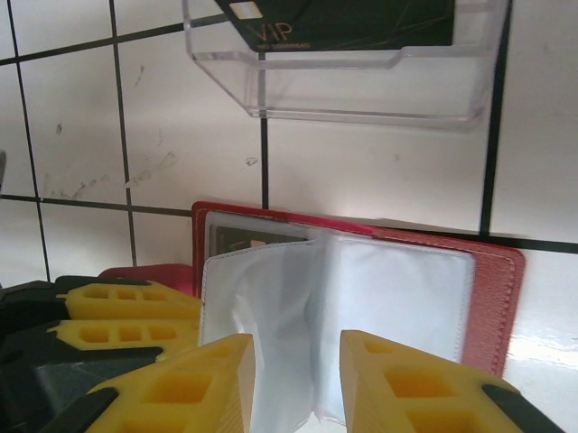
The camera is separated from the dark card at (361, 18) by 126 mm.
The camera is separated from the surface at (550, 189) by 129 mm.
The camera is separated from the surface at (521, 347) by 142 mm.
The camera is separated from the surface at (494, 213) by 138 mm.
